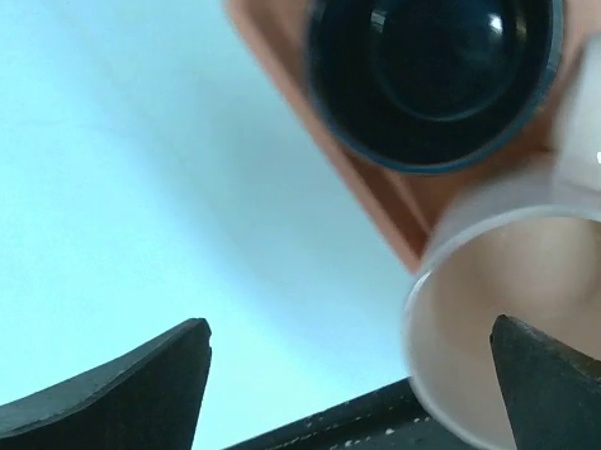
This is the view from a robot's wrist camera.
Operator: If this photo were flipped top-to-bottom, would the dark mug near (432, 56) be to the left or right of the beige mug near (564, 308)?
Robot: left
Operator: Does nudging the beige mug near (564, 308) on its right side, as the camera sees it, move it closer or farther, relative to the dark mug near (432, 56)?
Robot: closer
